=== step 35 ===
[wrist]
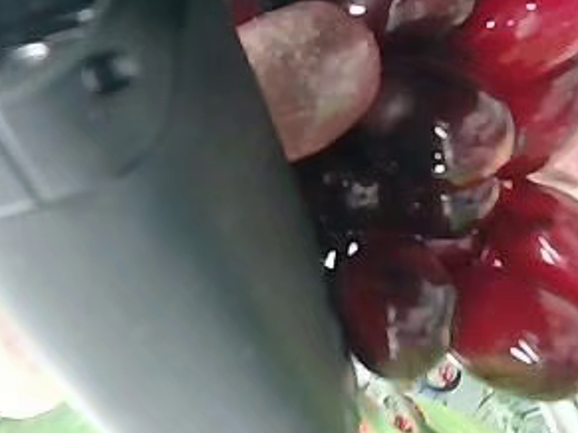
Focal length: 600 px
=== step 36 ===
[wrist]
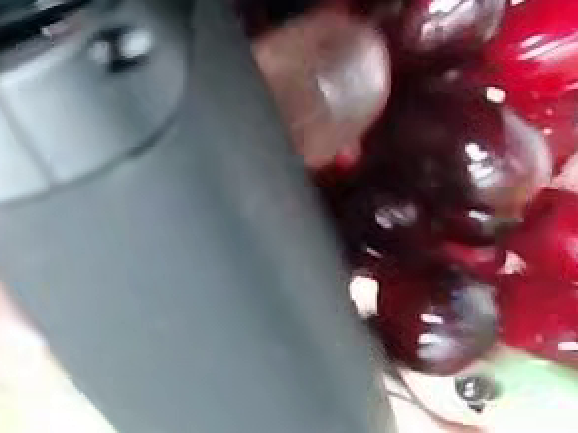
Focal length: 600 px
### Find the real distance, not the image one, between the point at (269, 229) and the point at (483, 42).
Measured in 3D, the distance from the point at (269, 229) to the point at (483, 42) is 0.057 m.

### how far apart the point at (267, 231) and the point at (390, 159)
A straight line from the point at (267, 231) to the point at (390, 159) would be 0.043 m long.

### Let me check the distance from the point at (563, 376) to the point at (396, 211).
Between the point at (563, 376) and the point at (396, 211), the distance is 0.039 m.

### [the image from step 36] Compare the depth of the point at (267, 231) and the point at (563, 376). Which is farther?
Depth comparison of the point at (267, 231) and the point at (563, 376): the farther is the point at (563, 376).

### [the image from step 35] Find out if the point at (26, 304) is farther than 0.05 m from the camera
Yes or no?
yes

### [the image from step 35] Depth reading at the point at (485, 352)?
The estimated depth of the point at (485, 352) from the camera is 0.100 m.

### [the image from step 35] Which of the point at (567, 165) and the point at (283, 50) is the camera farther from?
Looking at the point at (567, 165) and the point at (283, 50), the one further back is the point at (567, 165).

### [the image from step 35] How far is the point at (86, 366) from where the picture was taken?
The photo places the point at (86, 366) at a depth of 0.066 m.

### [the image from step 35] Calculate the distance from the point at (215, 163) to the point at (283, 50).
The actual distance between the point at (215, 163) and the point at (283, 50) is close to 0.029 m.

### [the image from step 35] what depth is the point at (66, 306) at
From where the picture was taken, the point at (66, 306) is about 0.061 m away.

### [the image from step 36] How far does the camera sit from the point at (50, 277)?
The distance between the camera and the point at (50, 277) comes out to 0.058 m.

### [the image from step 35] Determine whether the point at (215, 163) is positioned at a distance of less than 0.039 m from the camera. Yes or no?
no

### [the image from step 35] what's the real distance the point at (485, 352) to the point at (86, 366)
The 3D distance between the point at (485, 352) and the point at (86, 366) comes to 0.063 m.

